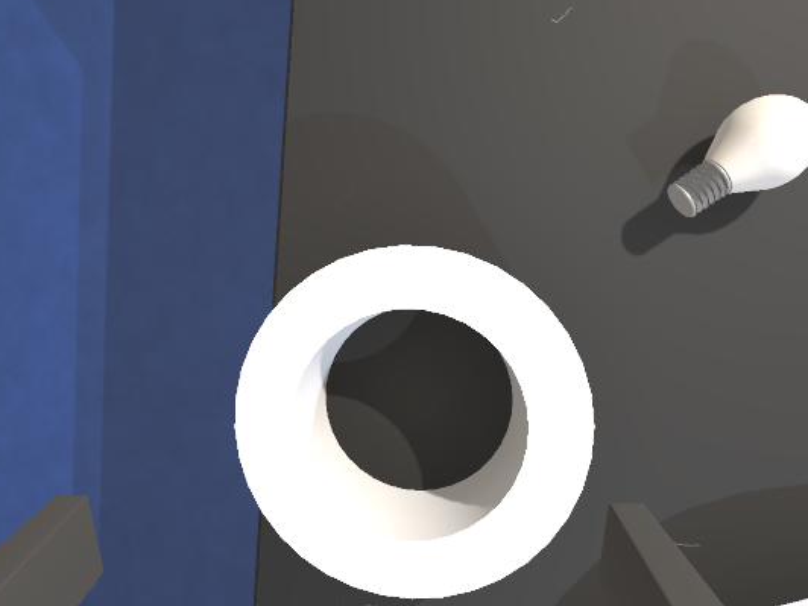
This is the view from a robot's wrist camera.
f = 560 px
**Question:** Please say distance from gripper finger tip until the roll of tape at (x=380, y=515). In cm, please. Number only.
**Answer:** 10.7

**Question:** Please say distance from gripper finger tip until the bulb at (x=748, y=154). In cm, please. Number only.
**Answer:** 17.6

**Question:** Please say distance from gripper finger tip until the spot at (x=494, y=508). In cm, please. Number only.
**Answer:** 9.4

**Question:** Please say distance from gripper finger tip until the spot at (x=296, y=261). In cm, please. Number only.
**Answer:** 15.0

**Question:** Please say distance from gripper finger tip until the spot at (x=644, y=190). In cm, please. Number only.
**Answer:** 17.8

